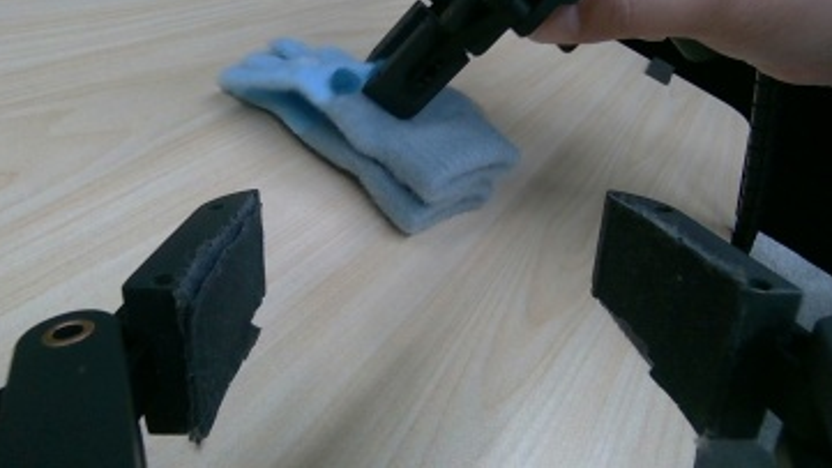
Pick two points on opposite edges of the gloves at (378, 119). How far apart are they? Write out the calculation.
Physical size: about 12.7 cm
Edge pixels: (277, 39), (480, 201)
Size in pixels = sqrt((480 - 277)^2 + (201 - 39)^2) = 260 px
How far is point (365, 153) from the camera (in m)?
0.20
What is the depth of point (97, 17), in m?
0.24
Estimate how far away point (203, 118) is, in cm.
21.6
